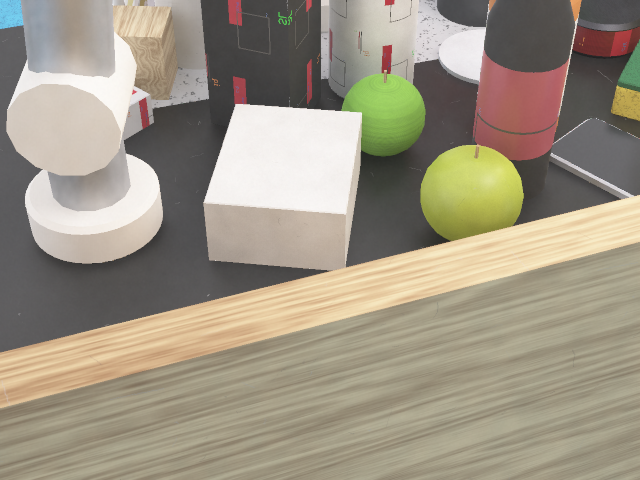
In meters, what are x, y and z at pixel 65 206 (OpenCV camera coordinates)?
(-0.178, -0.023, 0.705)

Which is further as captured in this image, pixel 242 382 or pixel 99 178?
pixel 99 178

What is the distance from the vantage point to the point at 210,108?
830mm

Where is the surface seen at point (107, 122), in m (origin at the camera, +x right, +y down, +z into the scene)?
(-0.135, -0.075, 0.638)

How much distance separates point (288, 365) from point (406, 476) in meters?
0.087

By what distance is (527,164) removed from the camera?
742 millimetres

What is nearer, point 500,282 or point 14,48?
point 500,282

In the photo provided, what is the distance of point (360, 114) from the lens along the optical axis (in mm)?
757

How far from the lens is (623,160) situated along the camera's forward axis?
791 mm

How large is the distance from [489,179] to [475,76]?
8.98 inches

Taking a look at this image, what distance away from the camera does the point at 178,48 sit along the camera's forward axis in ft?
2.929

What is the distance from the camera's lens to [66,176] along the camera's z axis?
684mm

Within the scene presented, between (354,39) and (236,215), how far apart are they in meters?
0.215

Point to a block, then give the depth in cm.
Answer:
[149,46], 83.2 cm

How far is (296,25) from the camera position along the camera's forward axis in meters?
0.767

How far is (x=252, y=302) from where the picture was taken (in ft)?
0.972

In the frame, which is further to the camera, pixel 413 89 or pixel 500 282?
pixel 413 89

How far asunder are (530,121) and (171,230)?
0.890 feet
